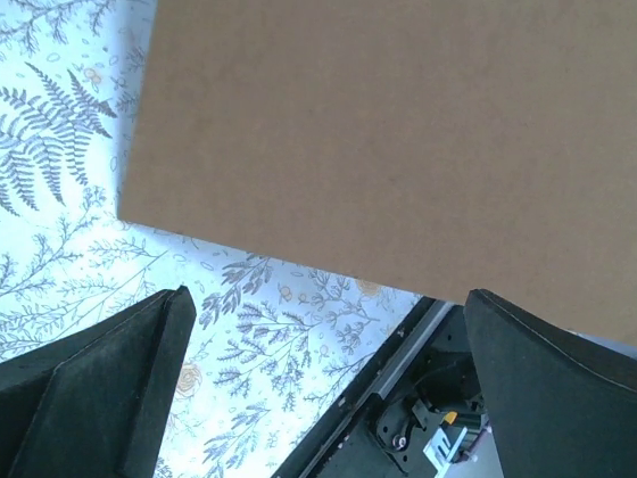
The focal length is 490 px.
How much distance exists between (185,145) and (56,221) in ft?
0.37

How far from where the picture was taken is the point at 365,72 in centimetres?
28.0

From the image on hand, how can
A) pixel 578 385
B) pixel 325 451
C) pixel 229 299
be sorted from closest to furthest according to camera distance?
pixel 578 385, pixel 229 299, pixel 325 451

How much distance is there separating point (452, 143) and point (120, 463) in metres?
0.22

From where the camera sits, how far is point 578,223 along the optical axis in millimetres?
241

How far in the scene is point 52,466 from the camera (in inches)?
3.09

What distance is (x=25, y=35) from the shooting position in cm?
37.1

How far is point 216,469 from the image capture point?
39.3 centimetres

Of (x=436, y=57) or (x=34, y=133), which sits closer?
(x=436, y=57)

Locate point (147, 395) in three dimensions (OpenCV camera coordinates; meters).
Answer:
(-0.040, 0.037, 0.116)

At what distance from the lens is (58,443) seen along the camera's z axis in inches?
3.16

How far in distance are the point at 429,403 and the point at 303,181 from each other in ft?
1.07

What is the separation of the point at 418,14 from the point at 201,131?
0.16m

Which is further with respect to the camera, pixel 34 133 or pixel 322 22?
pixel 34 133

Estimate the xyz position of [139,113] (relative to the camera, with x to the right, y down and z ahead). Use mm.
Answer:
(-133, -93, 365)

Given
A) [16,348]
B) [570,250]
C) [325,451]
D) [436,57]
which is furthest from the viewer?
[325,451]

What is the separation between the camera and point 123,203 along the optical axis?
384 mm

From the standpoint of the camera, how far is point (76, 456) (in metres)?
0.09

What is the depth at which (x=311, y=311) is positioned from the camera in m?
0.47

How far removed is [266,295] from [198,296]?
0.07 m

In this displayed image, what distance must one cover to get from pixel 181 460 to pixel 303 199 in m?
0.23

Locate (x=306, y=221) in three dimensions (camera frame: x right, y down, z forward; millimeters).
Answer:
(-7, -11, 304)

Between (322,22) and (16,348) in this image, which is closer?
(322,22)
